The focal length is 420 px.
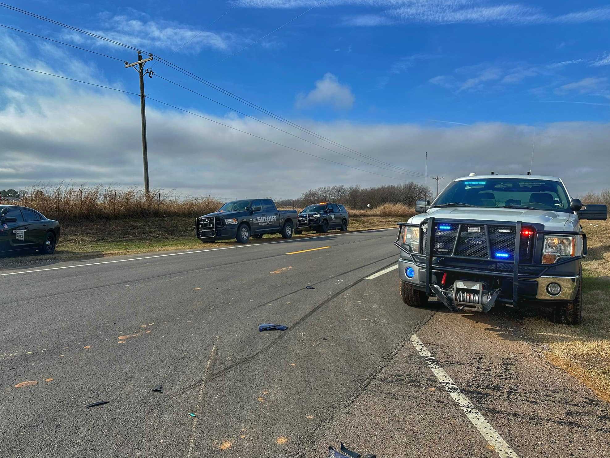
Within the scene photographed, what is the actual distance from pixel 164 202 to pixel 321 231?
9.98m

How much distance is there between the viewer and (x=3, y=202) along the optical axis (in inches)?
764

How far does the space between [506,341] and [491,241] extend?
44.9 inches

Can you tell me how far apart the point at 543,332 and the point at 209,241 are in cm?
1463

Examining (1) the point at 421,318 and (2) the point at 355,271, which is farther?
(2) the point at 355,271

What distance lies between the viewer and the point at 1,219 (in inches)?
495

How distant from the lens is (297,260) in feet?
38.5

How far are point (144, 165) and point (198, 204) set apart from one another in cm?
438

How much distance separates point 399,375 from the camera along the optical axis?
147 inches

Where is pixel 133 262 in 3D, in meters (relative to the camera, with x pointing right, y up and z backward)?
(-4.80, -0.93, -11.72)

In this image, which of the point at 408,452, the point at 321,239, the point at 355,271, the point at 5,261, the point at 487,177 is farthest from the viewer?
the point at 321,239

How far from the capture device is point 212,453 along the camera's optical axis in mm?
2616

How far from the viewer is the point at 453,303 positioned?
5016mm

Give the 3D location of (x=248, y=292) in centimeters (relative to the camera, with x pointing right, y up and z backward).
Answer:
(-99, -110, -730)

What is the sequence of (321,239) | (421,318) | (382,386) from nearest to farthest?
(382,386), (421,318), (321,239)

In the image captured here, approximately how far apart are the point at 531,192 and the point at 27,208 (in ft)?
48.0

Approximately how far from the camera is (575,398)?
11.0ft

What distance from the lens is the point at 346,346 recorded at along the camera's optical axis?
452 centimetres

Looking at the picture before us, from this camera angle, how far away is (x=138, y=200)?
24.7 m

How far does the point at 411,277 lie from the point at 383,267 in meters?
4.69

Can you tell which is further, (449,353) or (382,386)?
(449,353)

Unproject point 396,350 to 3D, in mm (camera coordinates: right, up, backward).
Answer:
(957, -1266, -4402)

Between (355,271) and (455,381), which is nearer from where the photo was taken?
(455,381)
